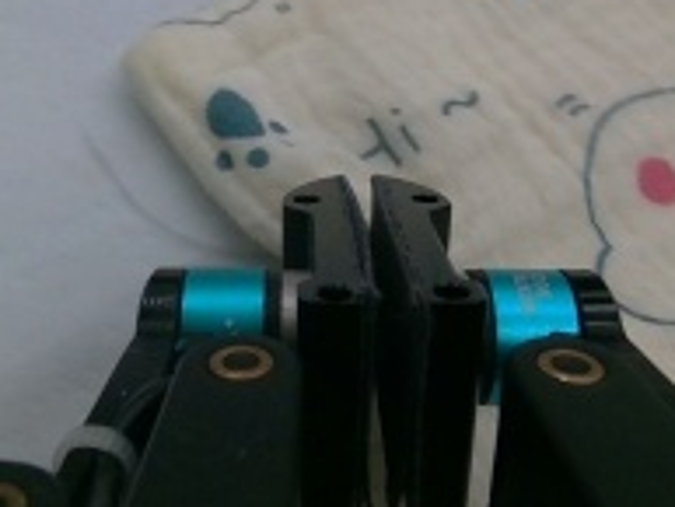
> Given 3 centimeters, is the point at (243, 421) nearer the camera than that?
No.
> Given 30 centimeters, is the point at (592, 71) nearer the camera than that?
Yes.
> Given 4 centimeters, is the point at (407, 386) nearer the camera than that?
No.
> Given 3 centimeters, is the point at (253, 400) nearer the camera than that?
No.
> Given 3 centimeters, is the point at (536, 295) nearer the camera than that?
No.
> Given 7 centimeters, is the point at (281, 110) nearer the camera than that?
No.
